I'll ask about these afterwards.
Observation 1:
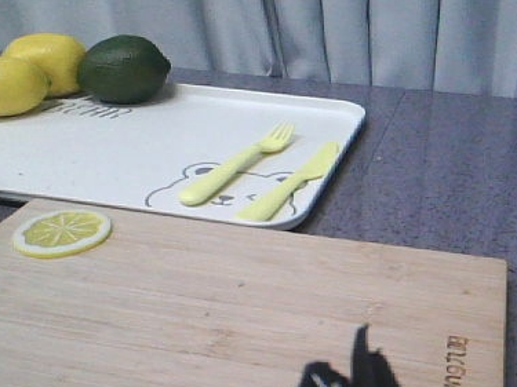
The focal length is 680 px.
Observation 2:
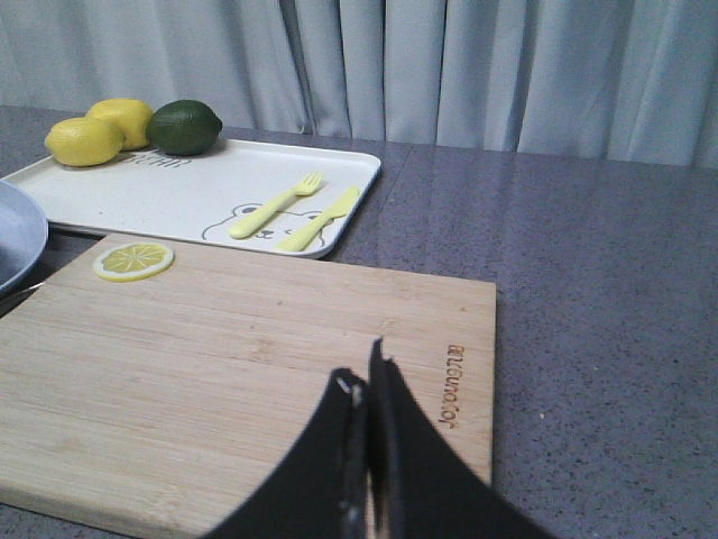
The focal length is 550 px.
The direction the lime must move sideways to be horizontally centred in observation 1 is right.
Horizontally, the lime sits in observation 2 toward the left.
